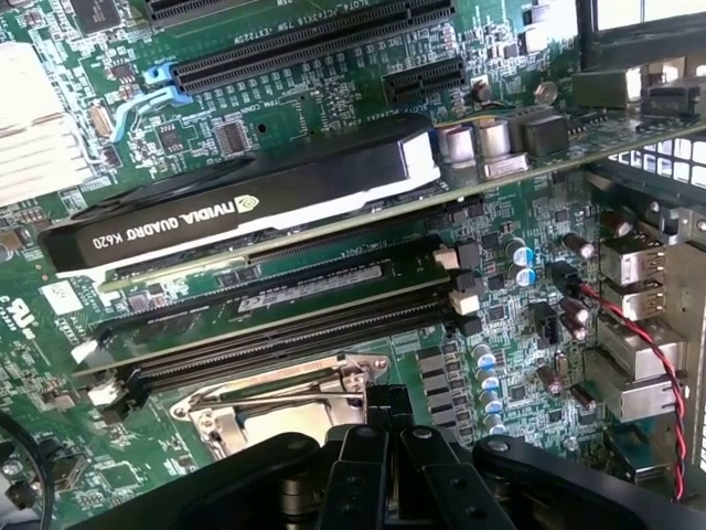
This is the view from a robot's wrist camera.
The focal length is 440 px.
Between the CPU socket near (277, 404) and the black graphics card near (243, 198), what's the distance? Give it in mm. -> 128 mm
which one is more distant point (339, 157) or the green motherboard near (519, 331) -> the green motherboard near (519, 331)
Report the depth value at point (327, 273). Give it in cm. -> 16.6 cm
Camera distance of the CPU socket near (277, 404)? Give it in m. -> 0.193 m
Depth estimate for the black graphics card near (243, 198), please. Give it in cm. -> 8.9 cm
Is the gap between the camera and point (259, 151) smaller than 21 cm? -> yep
